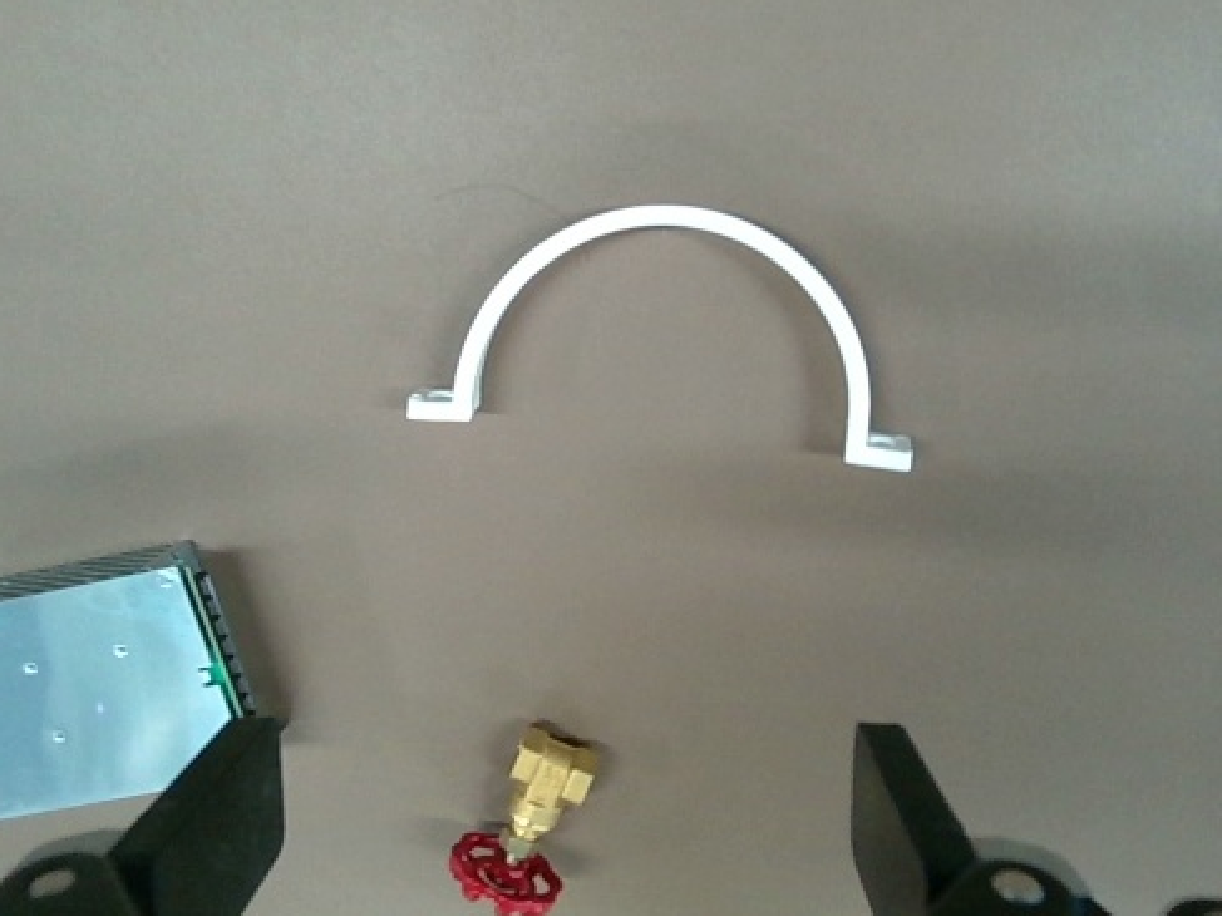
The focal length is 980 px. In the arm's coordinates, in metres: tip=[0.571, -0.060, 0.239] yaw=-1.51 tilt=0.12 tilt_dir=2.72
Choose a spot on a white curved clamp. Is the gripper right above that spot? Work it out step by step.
White curved clamp: at (866, 447)
Spot straight below the gripper: (636, 441)
Error right in the image: about 0.089 m
Error up in the image: about 0.003 m
Image right, in the arm's axes = (cos(yaw), sin(yaw)) = (cos(-1.51), sin(-1.51)) = (0.061, -0.998)
Image up, in the arm's axes = (-sin(yaw), cos(yaw)) = (0.998, 0.061)
Move = error right * image right + error up * image up = 0.089 * (0.061, -0.998) + 0.003 * (0.998, 0.061) = (0.008, -0.089) m
Goal = tip + move = (0.571, -0.060) + (0.008, -0.089) = (0.579, -0.149) m
Distance to move = sqrt(0.008^2 + (-0.089)^2) = 0.089 m
Lined up (within 0.02 m)? 0.089 >= 0.02, so no
